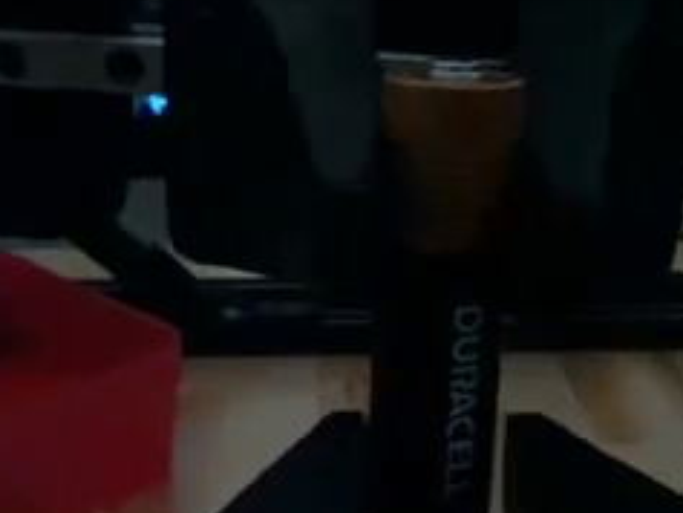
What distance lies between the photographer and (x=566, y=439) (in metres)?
0.096

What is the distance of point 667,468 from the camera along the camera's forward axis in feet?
1.422

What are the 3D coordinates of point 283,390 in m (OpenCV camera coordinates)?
(-0.031, 0.073, 0.506)

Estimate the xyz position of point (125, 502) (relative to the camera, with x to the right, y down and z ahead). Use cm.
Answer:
(-9.6, 10.9, 41.0)

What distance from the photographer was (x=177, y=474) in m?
0.432

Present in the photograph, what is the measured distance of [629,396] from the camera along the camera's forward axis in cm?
49.8

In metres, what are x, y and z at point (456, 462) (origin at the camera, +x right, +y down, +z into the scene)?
(0.011, 0.021, 0.092)

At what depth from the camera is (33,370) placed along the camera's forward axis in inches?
19.75

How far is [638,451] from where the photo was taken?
0.450 m

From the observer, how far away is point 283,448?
453mm

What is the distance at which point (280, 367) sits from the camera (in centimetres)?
53.1

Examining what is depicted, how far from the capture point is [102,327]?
45.3cm
